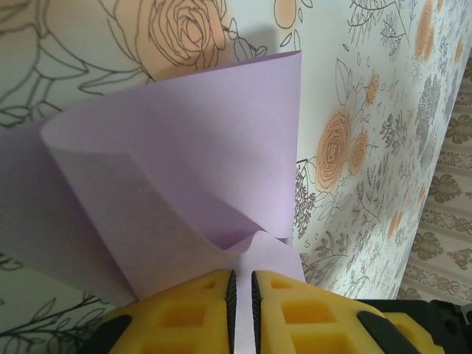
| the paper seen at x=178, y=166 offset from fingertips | 2 centimetres left; 4 centimetres up; 0 centimetres back |
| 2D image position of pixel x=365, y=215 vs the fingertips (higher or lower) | higher |
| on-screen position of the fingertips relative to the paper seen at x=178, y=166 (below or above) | below |
